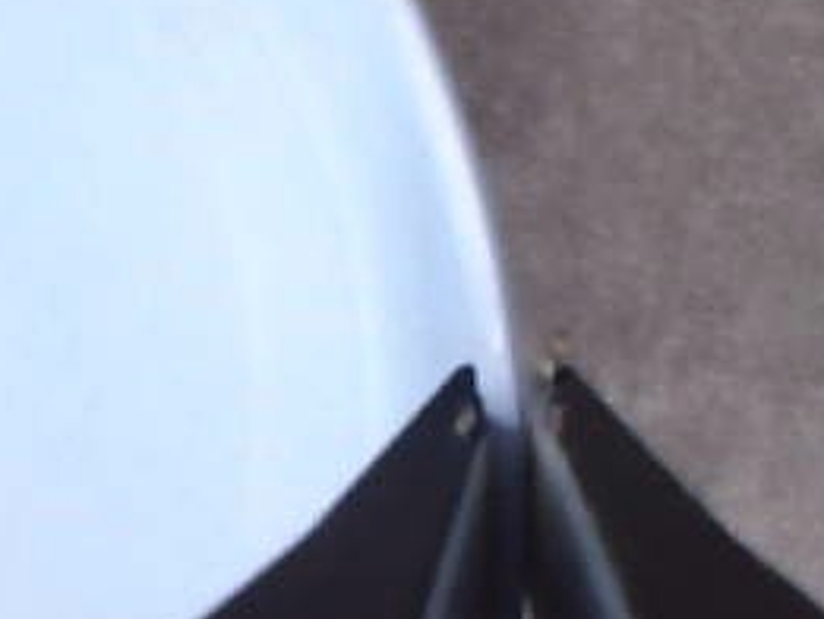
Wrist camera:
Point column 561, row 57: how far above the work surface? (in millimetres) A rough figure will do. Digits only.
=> 0
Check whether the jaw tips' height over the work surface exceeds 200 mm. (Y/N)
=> N
